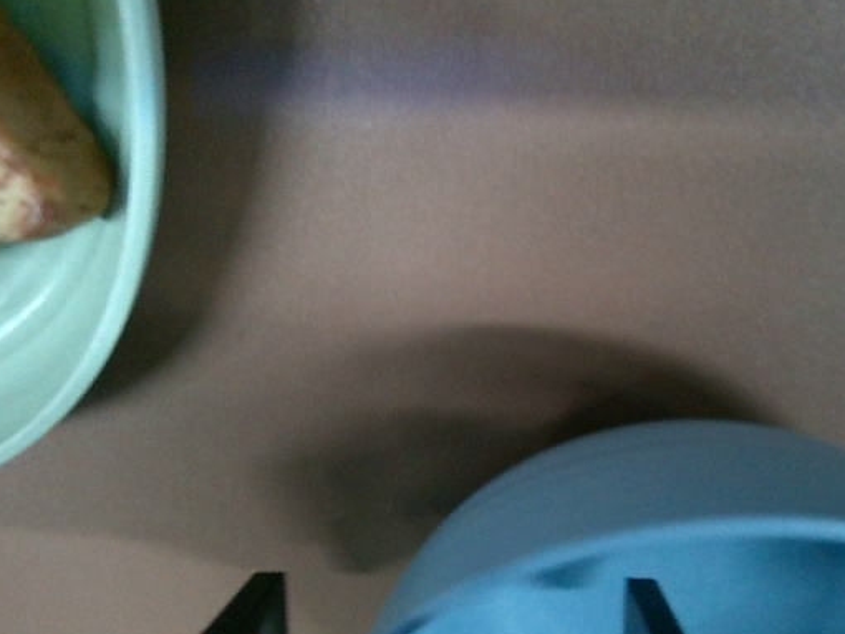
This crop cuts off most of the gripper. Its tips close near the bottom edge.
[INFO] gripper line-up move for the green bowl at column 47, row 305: 0.074 m to the left, 0.079 m up
